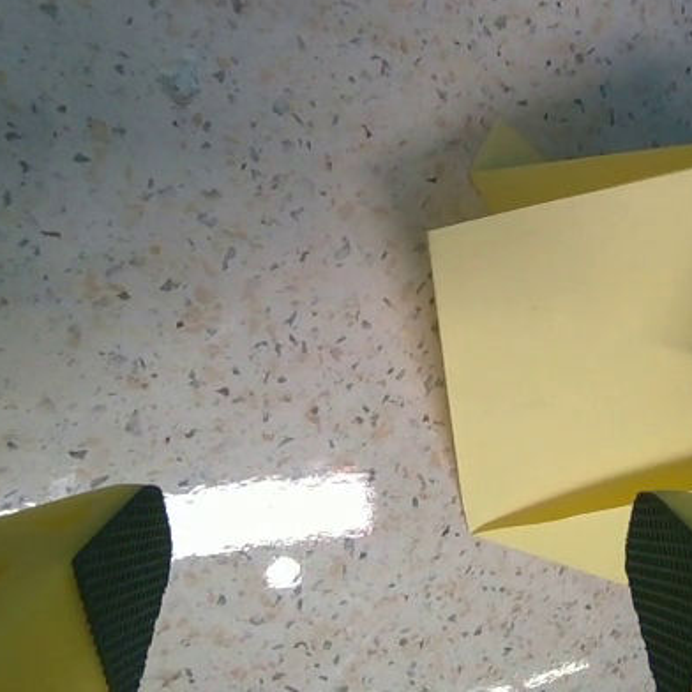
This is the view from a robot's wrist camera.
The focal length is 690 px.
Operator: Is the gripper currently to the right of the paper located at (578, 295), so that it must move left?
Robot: nope
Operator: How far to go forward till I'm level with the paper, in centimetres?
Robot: 8.0 centimetres
